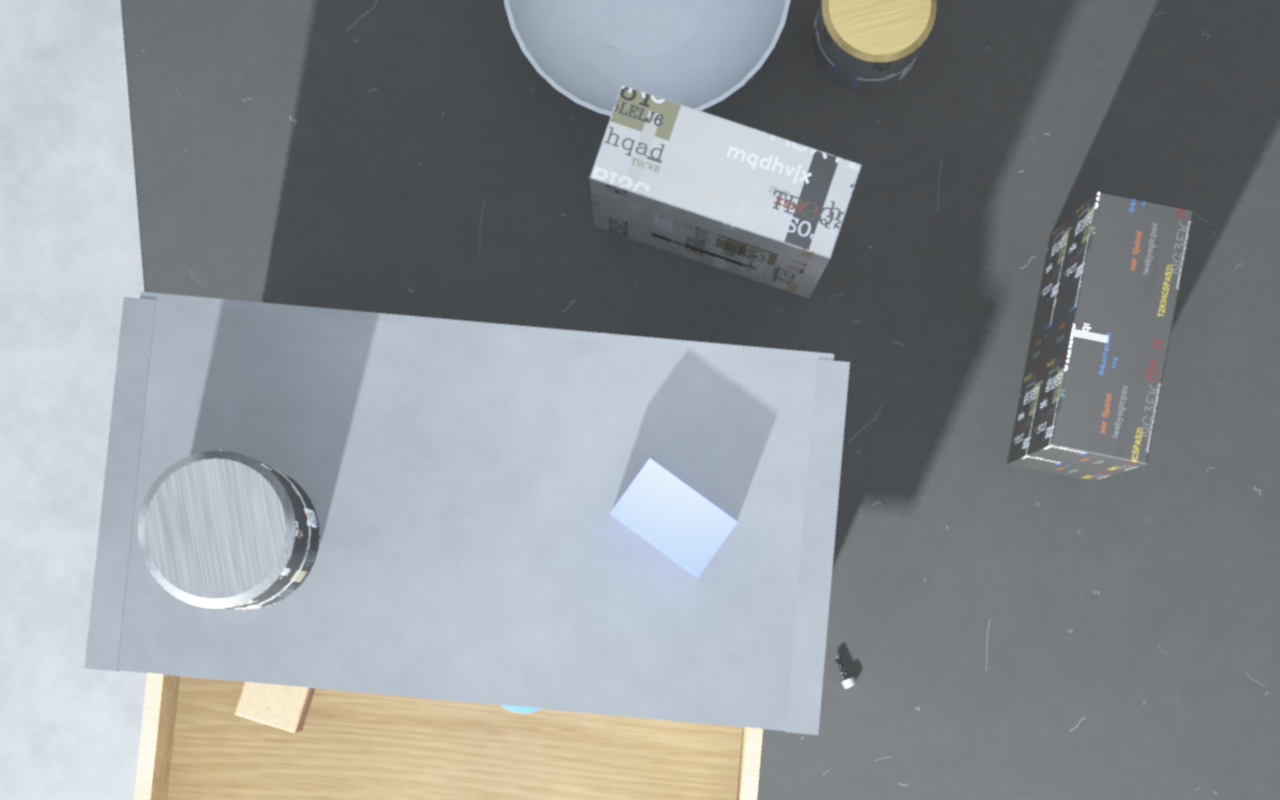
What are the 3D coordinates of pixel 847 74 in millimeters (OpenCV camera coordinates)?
(138, -217, 1848)

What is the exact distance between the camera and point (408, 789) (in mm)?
1485

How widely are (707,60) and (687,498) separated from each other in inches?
22.30

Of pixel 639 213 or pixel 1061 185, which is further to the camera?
pixel 1061 185

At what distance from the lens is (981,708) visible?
73.28 inches

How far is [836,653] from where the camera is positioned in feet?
6.12

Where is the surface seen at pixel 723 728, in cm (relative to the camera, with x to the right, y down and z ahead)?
(4.5, 17.6, 148.8)

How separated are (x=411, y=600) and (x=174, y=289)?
54.6 centimetres

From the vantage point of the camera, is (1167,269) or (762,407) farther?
(1167,269)

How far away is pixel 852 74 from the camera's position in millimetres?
1842

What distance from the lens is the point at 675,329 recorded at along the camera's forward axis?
6.173 feet

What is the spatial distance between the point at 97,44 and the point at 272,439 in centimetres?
139.2

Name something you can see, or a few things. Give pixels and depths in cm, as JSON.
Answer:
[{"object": "bolt", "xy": [848, 679], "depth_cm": 185.3}, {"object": "block", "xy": [673, 518], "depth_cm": 139.0}]

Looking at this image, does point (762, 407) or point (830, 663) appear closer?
point (762, 407)

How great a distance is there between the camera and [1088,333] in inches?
66.21

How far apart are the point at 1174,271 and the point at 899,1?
0.26 m

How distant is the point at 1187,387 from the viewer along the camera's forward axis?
1879 mm

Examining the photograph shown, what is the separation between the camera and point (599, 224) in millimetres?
1869
